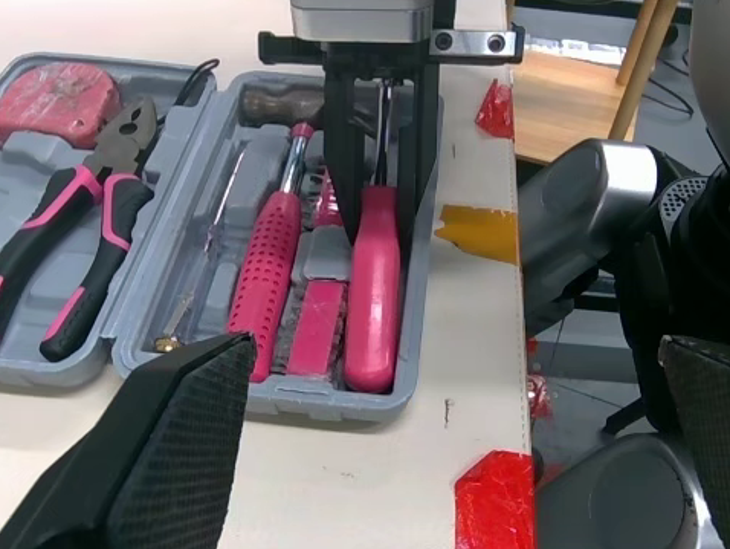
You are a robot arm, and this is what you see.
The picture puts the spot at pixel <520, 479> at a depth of 22.8 centimetres.
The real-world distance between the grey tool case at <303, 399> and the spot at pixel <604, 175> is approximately 28.4 centimetres.
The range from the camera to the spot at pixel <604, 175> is 40.7 centimetres.
